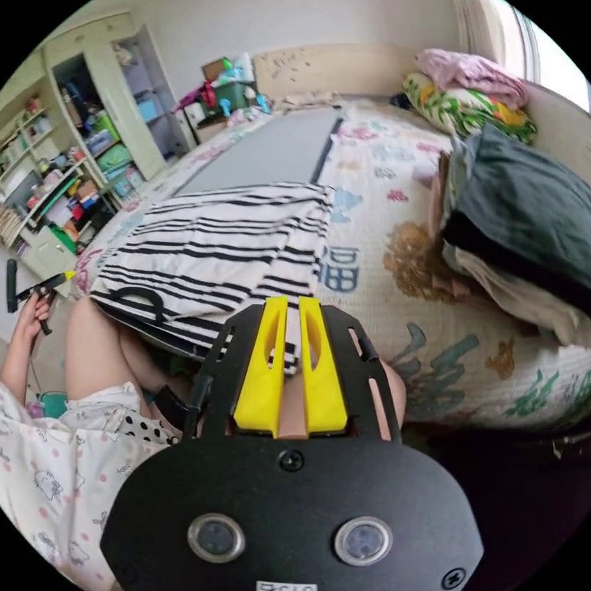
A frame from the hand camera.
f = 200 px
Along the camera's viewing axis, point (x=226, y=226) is 44.8 centimeters out.
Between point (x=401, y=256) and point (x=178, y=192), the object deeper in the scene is point (x=178, y=192).
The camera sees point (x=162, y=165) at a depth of 248.6 centimeters.
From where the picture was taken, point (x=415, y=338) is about 28.3 centimeters away.
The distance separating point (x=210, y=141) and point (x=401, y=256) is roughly 162.2 centimeters.
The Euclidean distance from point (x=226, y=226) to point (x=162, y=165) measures 342.9 centimeters.
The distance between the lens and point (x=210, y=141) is 121.9 centimeters.
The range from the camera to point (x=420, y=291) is 31.1 centimeters.
